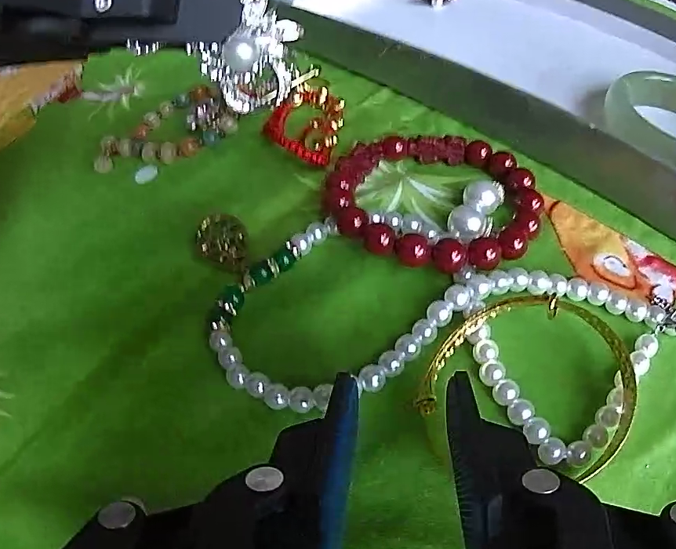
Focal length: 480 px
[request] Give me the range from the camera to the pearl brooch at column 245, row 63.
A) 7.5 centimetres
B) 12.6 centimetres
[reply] B) 12.6 centimetres
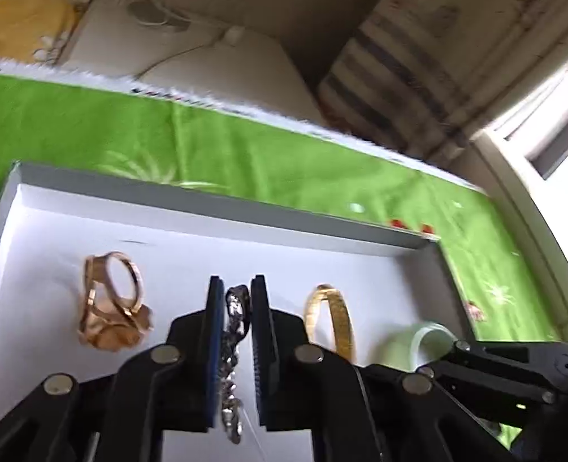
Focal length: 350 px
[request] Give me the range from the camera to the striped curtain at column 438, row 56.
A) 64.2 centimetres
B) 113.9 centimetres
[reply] A) 64.2 centimetres
